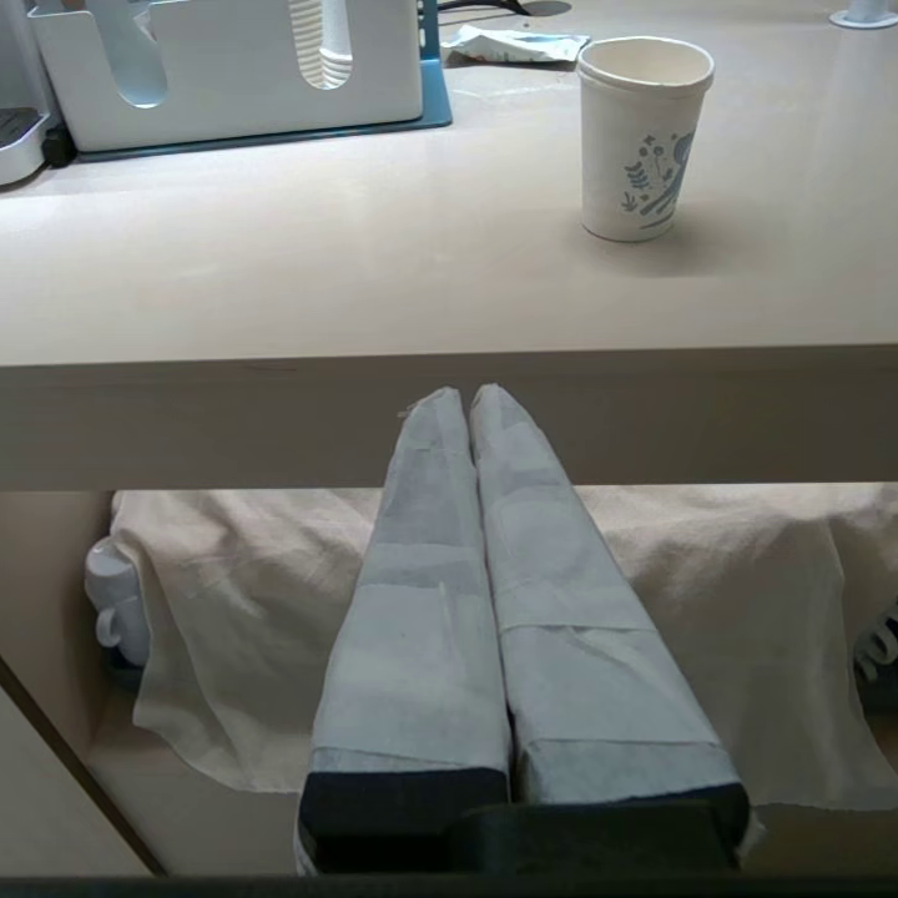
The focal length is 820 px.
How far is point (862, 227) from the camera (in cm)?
46.5
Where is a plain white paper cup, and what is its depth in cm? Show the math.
Location: (642, 72)
Edge pixels: (583, 139), (692, 139)
Size in the image = 692 - 583 = 109 px
True size ~ 5.7 cm
Distance from the camera = focal length * true size / size in the image = 820 * 5.7 / 109 = 42.9 cm
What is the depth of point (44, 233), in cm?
55.0
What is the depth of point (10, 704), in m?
0.687
